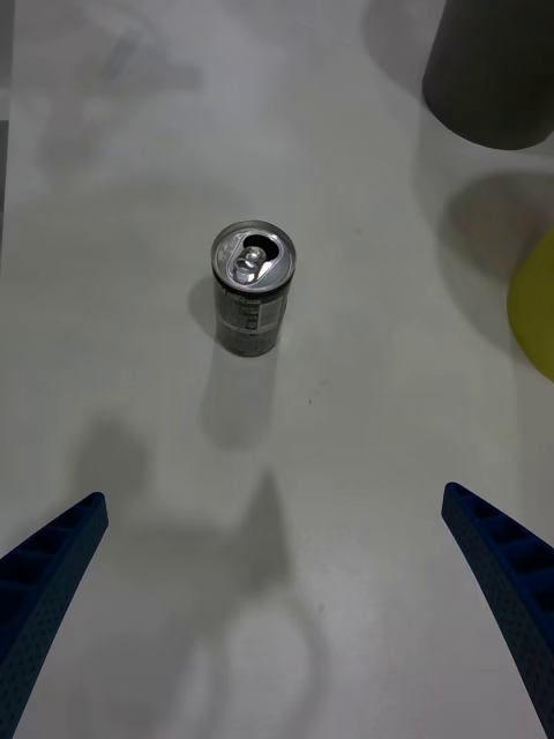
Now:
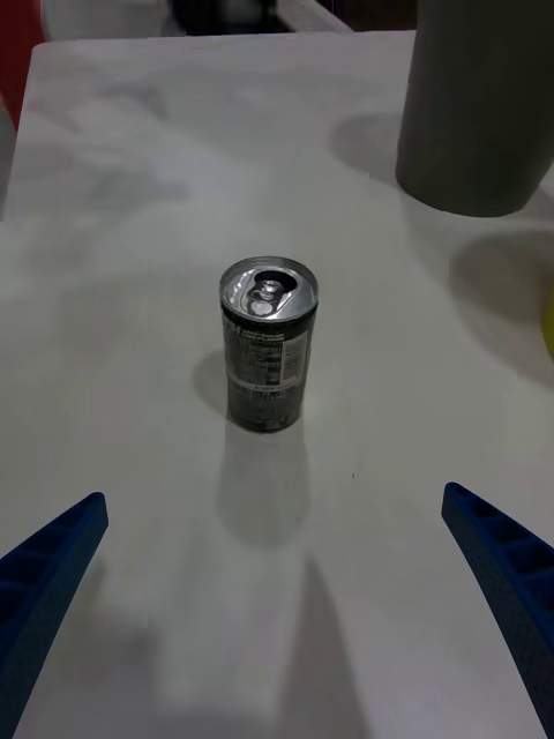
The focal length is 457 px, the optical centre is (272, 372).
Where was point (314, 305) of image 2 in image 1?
[290, 275]
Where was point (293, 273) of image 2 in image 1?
[277, 239]
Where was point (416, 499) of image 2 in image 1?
[354, 426]
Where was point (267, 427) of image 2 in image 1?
[246, 354]
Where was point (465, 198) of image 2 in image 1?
[484, 127]
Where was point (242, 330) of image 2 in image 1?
[228, 292]
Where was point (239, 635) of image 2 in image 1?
[205, 508]
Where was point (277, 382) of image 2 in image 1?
[255, 328]
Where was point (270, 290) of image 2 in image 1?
[254, 257]
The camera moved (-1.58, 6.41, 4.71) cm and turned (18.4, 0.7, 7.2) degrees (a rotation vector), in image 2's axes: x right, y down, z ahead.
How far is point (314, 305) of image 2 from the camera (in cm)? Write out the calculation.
In image 1: (290, 275)
Lens distortion: small
Corrected for the turn = (290, 275) rotated by (-18.4, -0.7, -7.2) degrees = (281, 422)
Disparity in y = 422 - 305 = 117 px
Pixels from centre = 422 - 372 = 50 px
Depth = (focal length · move down - pixels from centre · move ahead) / disparity = (457 · 6.41 - 50 · 4.71) / 117 = (2929.37 - 235.5) / 117 = 2693.87 / 117 = 23.0 cm
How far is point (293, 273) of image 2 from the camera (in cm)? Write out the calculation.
In image 1: (277, 239)
Lens distortion: small
Corrected for the turn = (277, 239) rotated by (-18.4, -0.7, -7.2) degrees = (264, 390)
Disparity in y = 390 - 273 = 117 px
Pixels from centre = 390 - 372 = 18 px
Depth = (focal length · move down - pixels from centre · move ahead) / disparity = (457 · 6.41 - 18 · 4.71) / 117 = (2929.37 - 84.78) / 117 = 2844.59 / 117 = 24.3 cm
